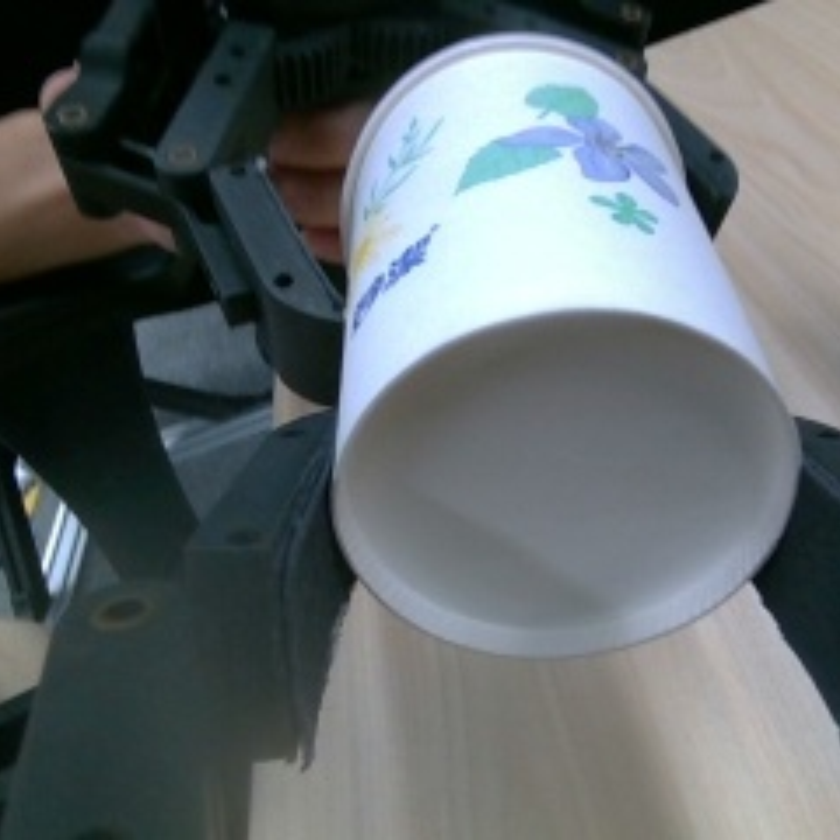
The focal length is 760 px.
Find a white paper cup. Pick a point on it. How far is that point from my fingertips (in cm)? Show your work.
Where the fingertips would meet: at (544, 463), depth ≈ 11.2 cm
White paper cup: at (572, 446), depth ≈ 7.4 cm
Forward = object depth - fingertip depth = 7.4 - 11.2 = -3.8 cm
Right of the fingertips ≈ 0.0 cm
Down from the fingertips ≈ -0.4 cm
Total distance = sqrt(forward^2 + right^2 + down^2) = sqrt((-3.8)^2 + 0.0^2 + (-0.4)^2) = 3.8 cm
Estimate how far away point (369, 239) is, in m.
0.089
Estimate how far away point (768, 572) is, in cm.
9.3
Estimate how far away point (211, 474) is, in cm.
133.9
